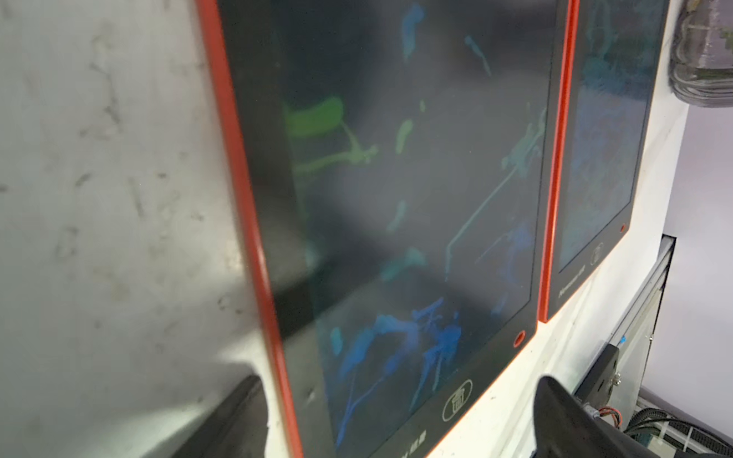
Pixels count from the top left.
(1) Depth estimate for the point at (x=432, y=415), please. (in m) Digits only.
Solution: 0.161
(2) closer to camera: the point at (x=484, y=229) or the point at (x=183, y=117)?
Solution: point at (x=183, y=117)
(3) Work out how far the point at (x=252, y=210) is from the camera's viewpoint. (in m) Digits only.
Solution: 0.087
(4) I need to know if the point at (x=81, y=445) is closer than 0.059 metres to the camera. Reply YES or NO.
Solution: NO.
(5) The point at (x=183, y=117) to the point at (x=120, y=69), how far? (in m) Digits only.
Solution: 0.012
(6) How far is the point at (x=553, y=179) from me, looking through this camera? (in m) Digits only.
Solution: 0.178
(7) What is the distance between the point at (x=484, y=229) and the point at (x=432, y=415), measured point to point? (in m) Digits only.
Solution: 0.075
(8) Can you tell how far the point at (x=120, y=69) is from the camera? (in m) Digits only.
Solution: 0.065
